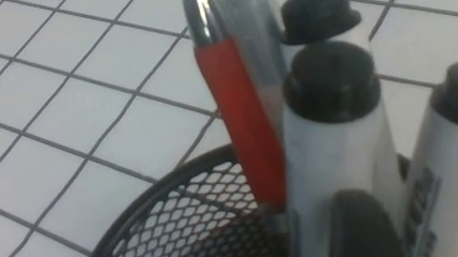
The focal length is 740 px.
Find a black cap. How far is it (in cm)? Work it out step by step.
Location: (317, 14)
Edge pixels: (282, 20), (349, 7)
Size in the image = sqrt((349 - 282)^2 + (20 - 7)^2) = 68 px
Actual size: about 1.3 cm
Distance = focal length * actual size / size in the image = 740 * 1.3 / 68 = 14.1 cm
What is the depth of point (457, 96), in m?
0.12
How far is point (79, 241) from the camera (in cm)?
31.5
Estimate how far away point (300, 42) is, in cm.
14.2
